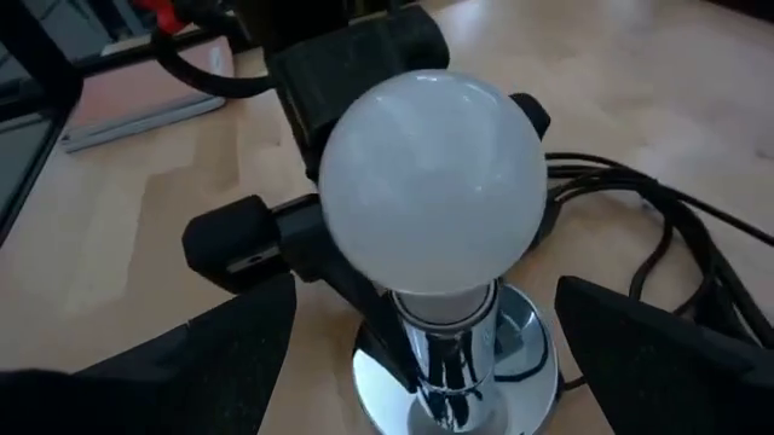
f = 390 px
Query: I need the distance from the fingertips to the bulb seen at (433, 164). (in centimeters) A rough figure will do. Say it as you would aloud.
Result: Four centimetres
